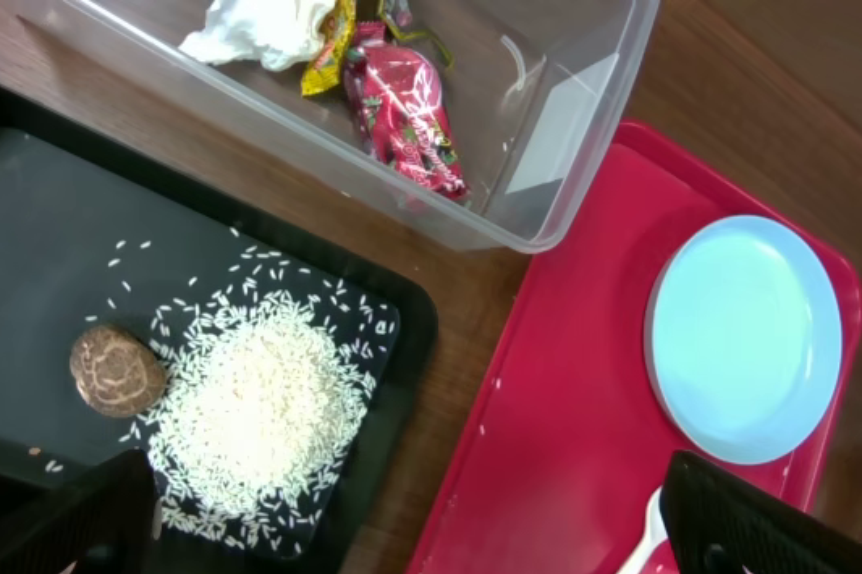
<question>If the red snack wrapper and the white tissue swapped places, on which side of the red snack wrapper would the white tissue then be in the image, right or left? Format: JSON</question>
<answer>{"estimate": "right"}</answer>
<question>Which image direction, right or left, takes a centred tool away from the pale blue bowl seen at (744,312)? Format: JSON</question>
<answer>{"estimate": "left"}</answer>
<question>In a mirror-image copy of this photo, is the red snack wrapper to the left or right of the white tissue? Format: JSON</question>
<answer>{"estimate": "left"}</answer>
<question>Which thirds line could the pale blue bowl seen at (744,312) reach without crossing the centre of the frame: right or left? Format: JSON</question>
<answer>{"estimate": "right"}</answer>
